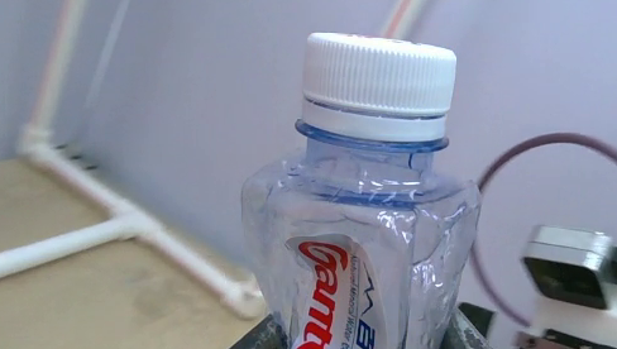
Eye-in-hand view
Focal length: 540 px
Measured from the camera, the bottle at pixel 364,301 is 101 mm away.
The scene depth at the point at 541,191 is 682 mm.
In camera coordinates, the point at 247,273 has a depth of 835 mm.
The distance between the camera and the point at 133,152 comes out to 921 mm.
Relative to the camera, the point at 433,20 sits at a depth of 700 mm.
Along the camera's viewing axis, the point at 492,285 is 729 mm out.
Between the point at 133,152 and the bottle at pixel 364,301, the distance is 869 mm.
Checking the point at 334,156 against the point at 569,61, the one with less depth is the point at 334,156.
